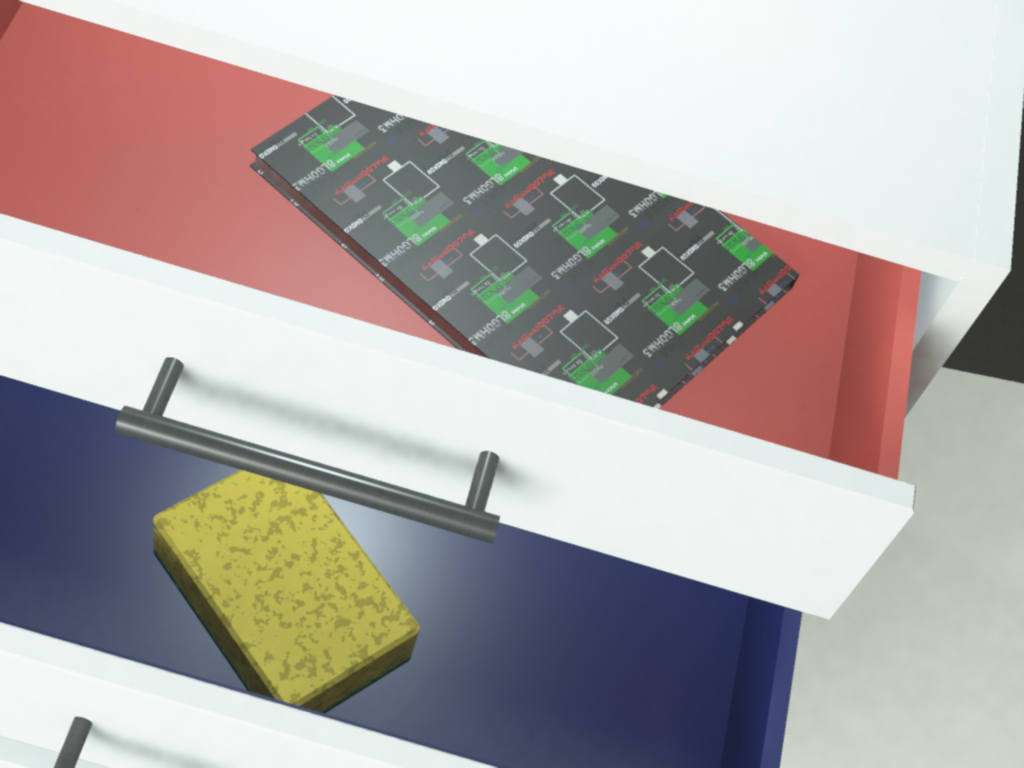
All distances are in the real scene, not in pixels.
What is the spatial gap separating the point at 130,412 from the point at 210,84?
0.219 m

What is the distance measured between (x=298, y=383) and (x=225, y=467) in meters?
0.180

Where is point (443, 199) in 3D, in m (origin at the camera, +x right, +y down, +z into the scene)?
(-0.031, -0.083, 0.742)

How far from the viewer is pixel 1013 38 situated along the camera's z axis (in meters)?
0.721

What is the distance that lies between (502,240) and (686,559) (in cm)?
16.9

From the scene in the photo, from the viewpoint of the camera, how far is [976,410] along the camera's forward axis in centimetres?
133.8

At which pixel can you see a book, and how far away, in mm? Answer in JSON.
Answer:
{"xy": [527, 249], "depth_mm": 735}

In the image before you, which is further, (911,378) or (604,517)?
(911,378)

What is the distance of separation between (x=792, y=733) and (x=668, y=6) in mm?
625

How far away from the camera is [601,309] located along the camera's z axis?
724 millimetres

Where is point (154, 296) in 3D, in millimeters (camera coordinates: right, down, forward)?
(-129, -32, 599)

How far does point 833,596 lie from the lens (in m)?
0.660

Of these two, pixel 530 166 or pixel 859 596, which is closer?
pixel 530 166

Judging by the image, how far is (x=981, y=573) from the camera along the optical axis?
4.115ft

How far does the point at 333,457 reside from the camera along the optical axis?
0.662m

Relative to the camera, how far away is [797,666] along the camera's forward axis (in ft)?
3.885

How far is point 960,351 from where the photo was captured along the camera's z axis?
237.0 cm

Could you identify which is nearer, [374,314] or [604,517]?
[604,517]
